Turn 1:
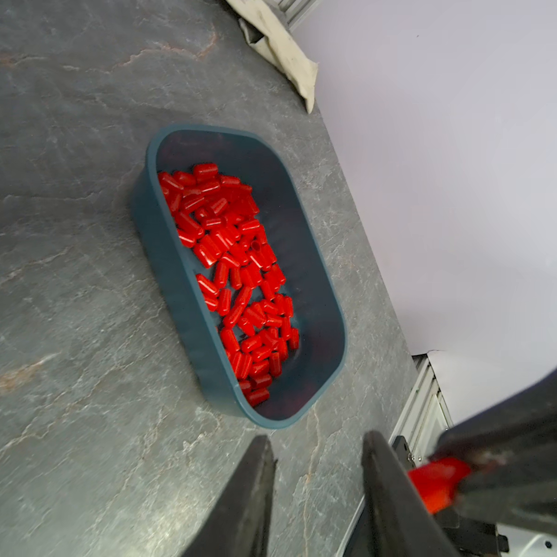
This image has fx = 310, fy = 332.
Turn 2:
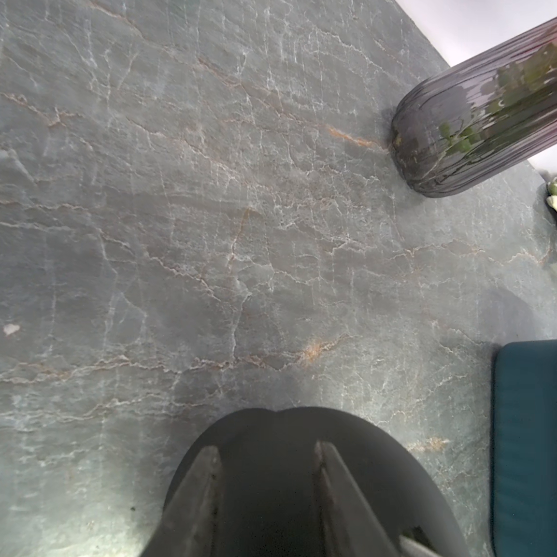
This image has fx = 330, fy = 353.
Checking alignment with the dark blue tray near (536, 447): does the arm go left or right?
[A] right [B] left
[A] right

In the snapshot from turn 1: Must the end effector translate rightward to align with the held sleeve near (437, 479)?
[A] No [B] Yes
[B] Yes

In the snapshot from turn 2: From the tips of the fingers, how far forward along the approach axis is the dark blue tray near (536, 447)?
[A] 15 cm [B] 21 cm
[A] 15 cm

